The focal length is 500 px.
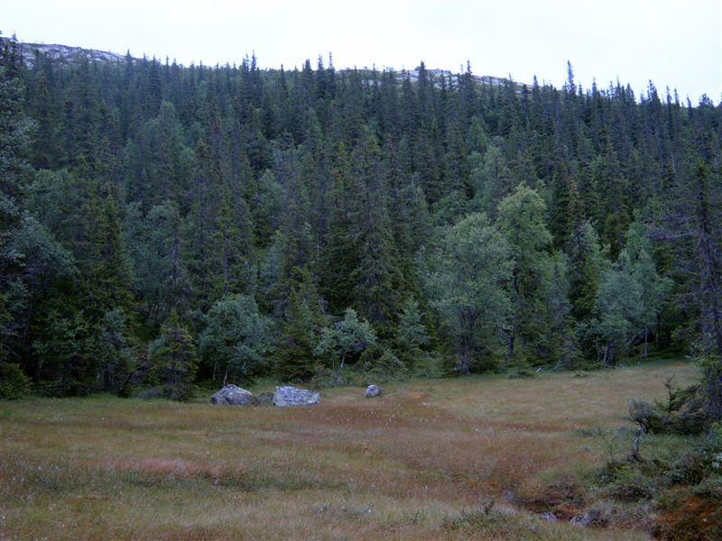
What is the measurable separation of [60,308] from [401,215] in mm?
45829

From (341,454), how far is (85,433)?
10.5 m

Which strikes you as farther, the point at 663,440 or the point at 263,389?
the point at 263,389

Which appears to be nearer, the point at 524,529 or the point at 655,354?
the point at 524,529

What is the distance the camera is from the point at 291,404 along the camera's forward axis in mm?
35312

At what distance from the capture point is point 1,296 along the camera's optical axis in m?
27.1

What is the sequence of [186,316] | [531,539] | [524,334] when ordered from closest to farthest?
[531,539]
[186,316]
[524,334]

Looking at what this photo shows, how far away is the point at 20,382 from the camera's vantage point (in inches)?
1247

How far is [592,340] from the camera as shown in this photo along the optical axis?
55875 mm

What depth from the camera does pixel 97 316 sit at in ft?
129

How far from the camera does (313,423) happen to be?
92.8ft

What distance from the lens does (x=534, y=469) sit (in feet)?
62.5

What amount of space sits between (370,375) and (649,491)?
1393 inches

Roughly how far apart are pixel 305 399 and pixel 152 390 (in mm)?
11885

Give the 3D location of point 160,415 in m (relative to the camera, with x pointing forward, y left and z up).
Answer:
(27.77, 11.10, -8.00)

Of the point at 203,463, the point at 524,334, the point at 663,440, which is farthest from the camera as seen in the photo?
the point at 524,334

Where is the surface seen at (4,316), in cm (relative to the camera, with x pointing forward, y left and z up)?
(2731, 1940, -248)

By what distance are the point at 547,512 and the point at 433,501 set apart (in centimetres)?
386

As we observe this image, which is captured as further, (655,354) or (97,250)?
(655,354)

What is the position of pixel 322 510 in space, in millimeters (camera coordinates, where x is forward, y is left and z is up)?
(12430, 949, -5950)

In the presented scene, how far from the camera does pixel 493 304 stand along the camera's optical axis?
47.5m

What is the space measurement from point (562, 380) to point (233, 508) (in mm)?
36961

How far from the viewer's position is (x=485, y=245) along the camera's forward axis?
161 ft
